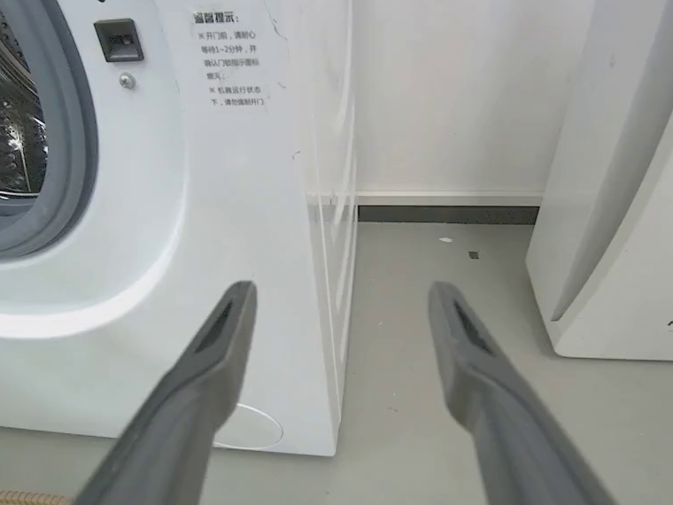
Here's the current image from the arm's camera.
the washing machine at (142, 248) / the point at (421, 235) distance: 25.5 in
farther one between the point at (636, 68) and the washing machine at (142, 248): the point at (636, 68)
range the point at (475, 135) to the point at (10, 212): 27.6 in
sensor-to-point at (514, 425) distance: 2.9 in
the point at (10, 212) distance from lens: 16.6 in
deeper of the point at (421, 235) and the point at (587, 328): the point at (421, 235)
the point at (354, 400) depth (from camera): 23.8 in
